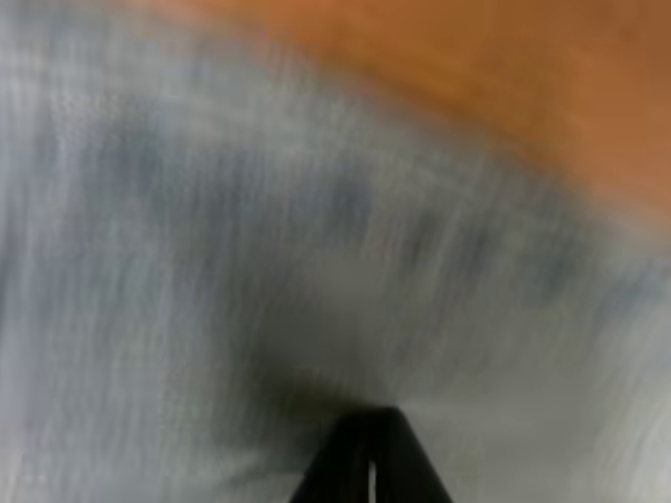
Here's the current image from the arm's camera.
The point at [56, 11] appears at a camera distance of 7.2 cm.
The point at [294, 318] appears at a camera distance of 9.0 cm.
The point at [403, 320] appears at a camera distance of 9.5 cm.
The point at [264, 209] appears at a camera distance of 8.5 cm.
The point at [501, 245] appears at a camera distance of 9.6 cm.
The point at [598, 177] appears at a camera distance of 9.7 cm.
